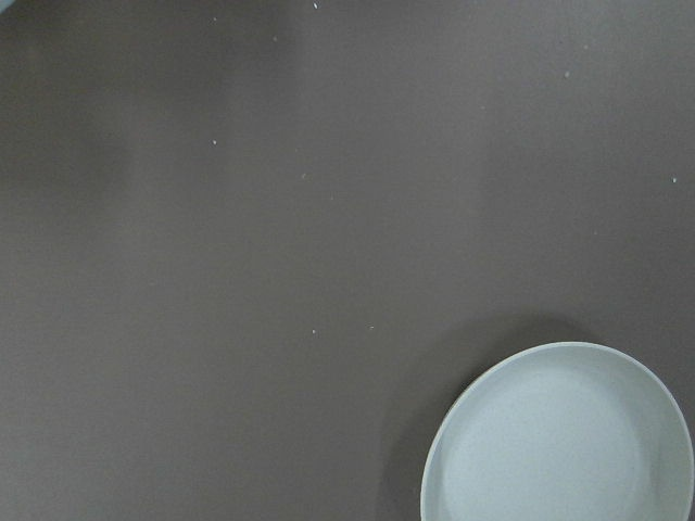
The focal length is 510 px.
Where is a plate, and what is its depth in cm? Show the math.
Position in the image: (568, 433)
Edges: (438, 431), (687, 431)
Size in the image = 687 - 438 = 249 px
Real size ≈ 18.3 cm
Distance from the camera = focal length · real size / size in the image = 510 · 18.3 / 249 = 37.5 cm
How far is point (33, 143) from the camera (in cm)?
30.0
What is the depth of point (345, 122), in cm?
32.9
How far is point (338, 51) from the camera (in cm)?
32.7
